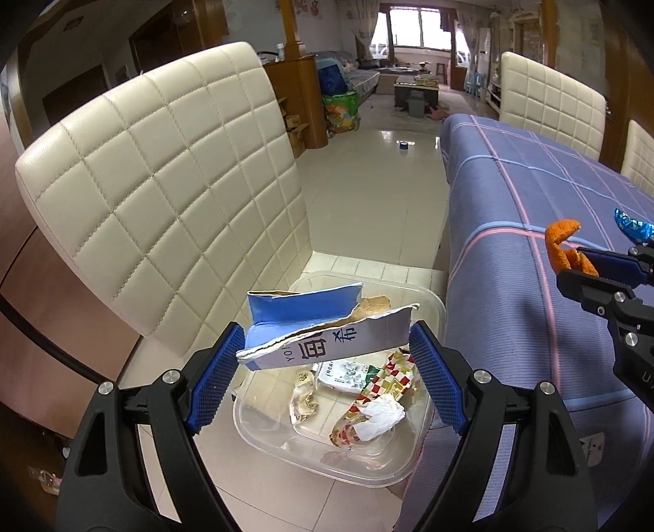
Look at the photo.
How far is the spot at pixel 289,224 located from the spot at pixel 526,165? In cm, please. 44.1
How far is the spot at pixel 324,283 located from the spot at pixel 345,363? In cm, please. 13.7
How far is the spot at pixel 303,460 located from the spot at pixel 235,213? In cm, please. 33.7
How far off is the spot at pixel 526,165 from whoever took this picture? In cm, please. 27.5
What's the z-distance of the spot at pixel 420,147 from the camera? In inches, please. 79.5
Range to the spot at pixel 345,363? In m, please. 0.391
